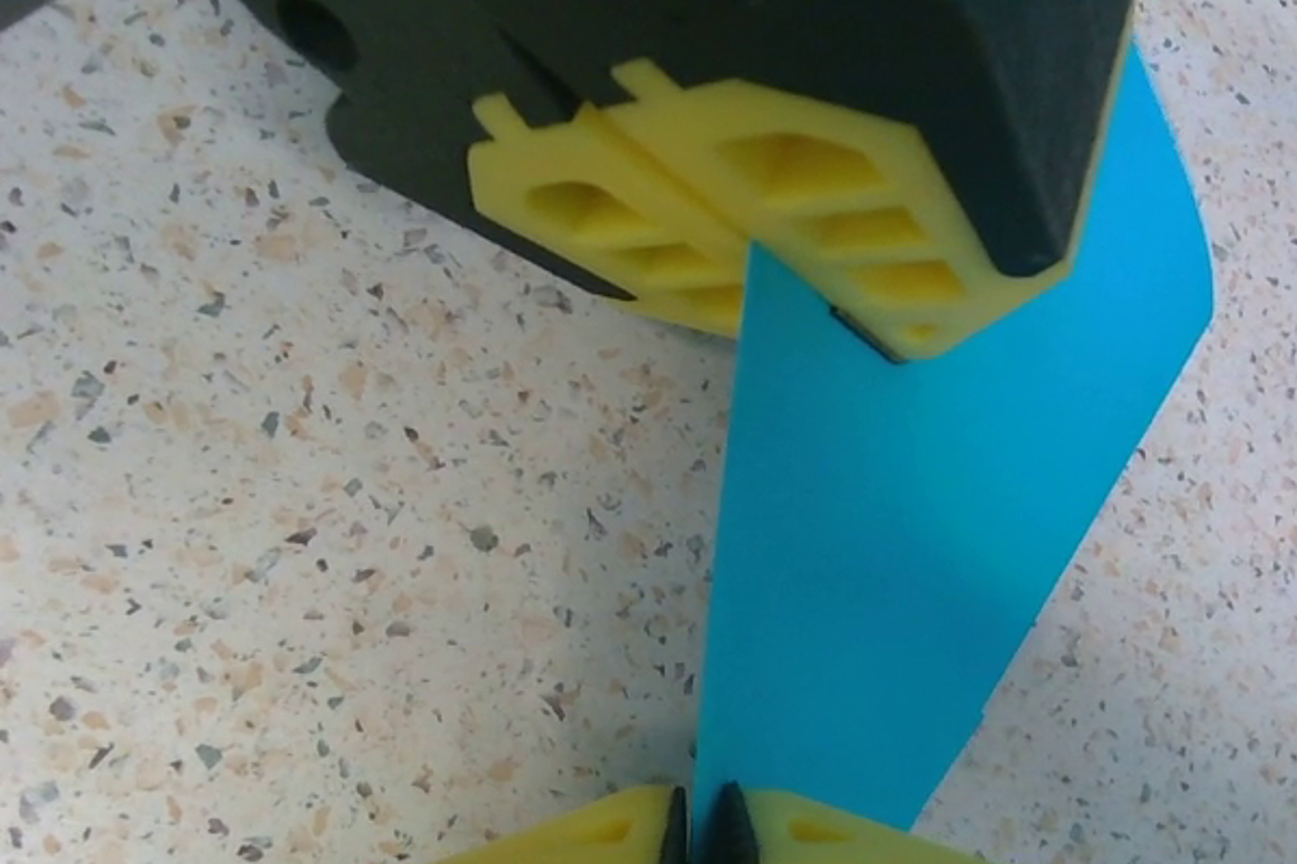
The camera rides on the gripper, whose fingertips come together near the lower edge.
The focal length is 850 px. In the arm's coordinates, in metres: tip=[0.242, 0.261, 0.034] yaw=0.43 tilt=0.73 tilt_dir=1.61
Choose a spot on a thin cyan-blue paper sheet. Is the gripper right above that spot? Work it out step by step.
Thin cyan-blue paper sheet: at (912, 505)
Spot straight below the gripper: (691, 822)
Gap right in the image ≈ 0.037 m
Gap up in the image ≈ 0.042 m
Image right, in the arm's axes = (cos(yaw), sin(yaw)) = (cos(0.43), sin(0.43)) = (0.909, 0.417)
Image up, in the arm's axes = (-sin(yaw), cos(yaw)) = (-0.417, 0.909)
Move = gap right × image right + gap up × image up = 0.037 × (0.909, 0.417) + 0.042 × (-0.417, 0.909) = (0.016, 0.054) m
Goal = tip + move = (0.242, 0.261) + (0.016, 0.054) = (0.258, 0.315) m
Distance to move = √(0.016² + 0.054²) = 0.056 m
Lined up (within 0.02 m)? 0.056 ≥ 0.02, so no
